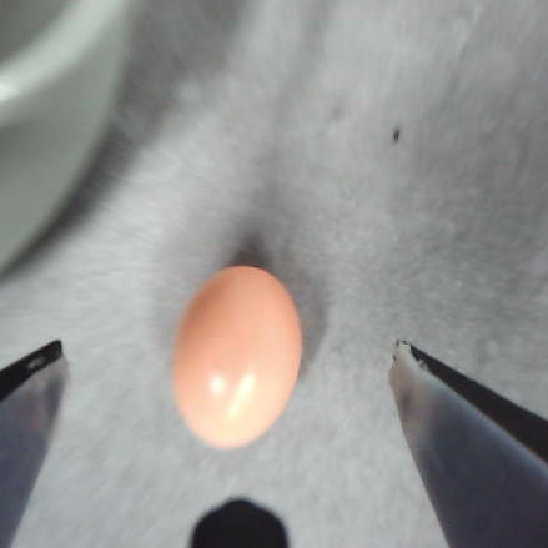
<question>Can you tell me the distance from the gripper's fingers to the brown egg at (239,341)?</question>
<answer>Something like 3.6 cm.</answer>
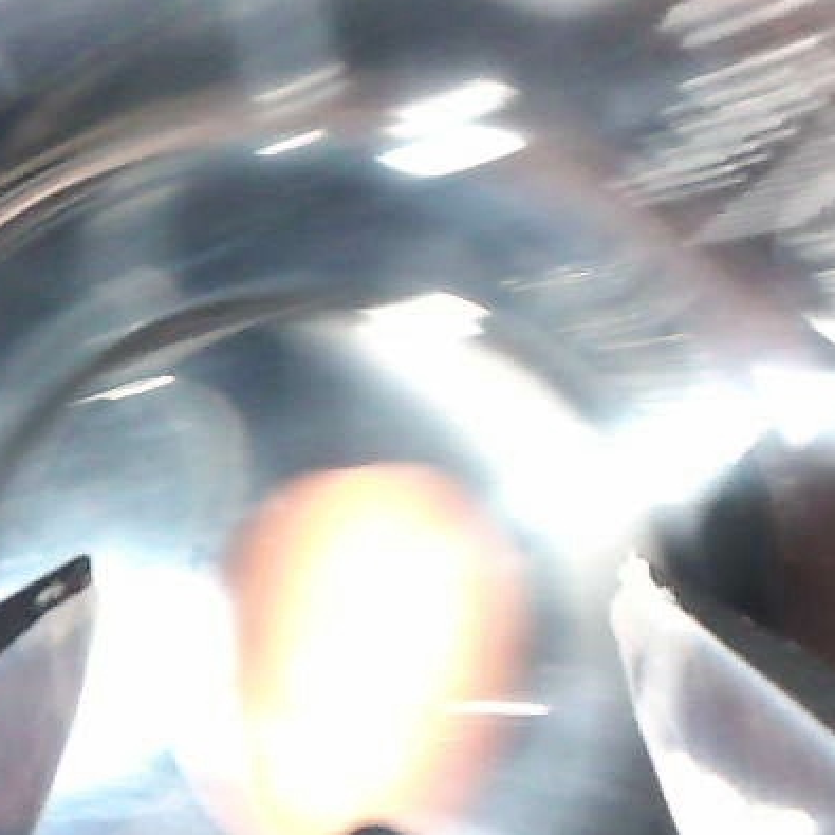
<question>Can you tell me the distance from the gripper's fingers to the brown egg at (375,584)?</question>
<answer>Something like 2.4 cm.</answer>
